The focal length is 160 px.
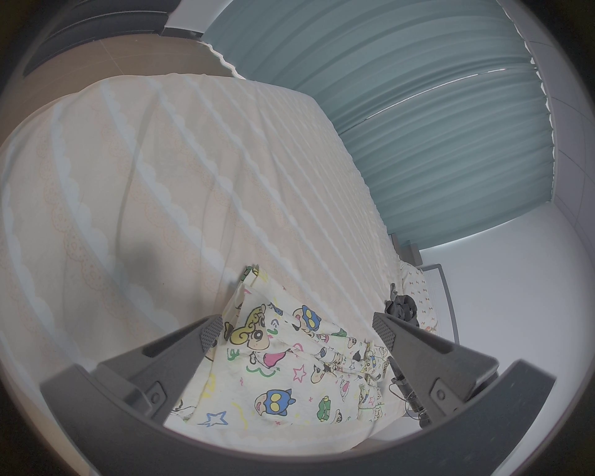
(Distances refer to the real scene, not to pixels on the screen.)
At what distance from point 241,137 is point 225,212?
0.16m

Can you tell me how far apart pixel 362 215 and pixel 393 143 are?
914mm

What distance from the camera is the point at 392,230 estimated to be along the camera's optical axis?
5.680 ft

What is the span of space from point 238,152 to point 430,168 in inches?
64.17

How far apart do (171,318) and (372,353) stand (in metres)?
0.47

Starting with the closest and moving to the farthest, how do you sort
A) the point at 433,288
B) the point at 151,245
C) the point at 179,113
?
the point at 151,245
the point at 179,113
the point at 433,288

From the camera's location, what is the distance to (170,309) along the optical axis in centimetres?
11.0

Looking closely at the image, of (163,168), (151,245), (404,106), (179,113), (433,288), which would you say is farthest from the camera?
(433,288)

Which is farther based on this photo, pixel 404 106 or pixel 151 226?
pixel 404 106

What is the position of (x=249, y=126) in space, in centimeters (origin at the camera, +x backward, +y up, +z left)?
(-27.1, 22.0, 9.1)

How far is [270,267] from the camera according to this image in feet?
0.72

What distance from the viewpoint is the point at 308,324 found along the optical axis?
211 millimetres

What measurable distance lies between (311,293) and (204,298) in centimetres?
18.0

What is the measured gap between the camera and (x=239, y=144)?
0.24 m

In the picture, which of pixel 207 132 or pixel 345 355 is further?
pixel 345 355

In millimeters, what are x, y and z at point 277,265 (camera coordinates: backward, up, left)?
(-229, -40, 27)

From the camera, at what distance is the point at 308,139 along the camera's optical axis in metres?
0.49

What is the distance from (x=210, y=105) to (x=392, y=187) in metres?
1.59

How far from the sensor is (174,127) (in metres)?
0.15

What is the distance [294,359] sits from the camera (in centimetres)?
16.6

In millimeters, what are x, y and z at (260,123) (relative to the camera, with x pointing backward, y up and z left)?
(-302, 252, 78)

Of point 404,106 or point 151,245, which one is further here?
point 404,106

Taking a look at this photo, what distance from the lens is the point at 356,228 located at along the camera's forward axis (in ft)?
1.92
